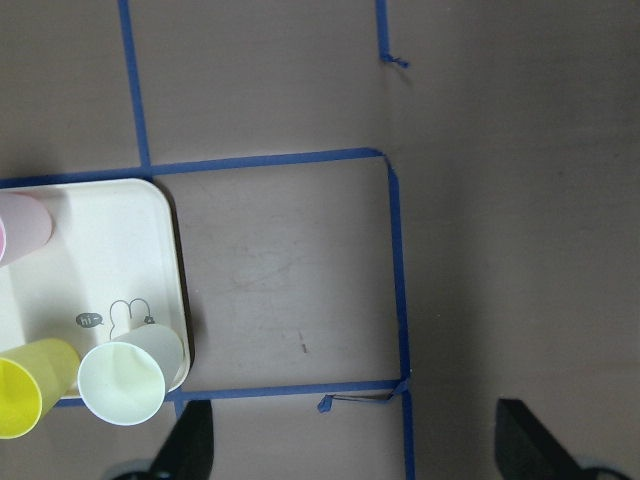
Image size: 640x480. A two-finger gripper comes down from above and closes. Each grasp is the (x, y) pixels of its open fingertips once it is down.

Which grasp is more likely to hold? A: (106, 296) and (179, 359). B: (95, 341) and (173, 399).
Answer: B

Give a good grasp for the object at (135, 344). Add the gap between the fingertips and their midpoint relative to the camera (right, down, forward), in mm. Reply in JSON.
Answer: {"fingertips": [[99, 336], [170, 403]], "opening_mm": 90, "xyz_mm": [-172, 118, 427]}

